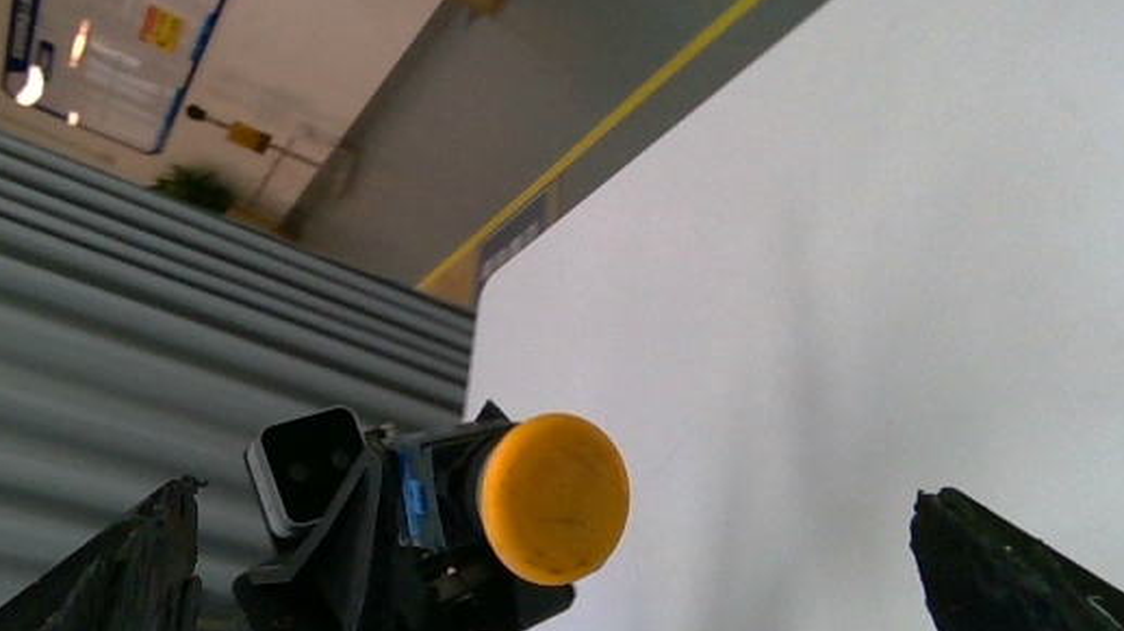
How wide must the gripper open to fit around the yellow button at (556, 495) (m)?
About 0.031 m, judging by the image.
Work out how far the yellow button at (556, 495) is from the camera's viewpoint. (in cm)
16.7 cm, roughly.
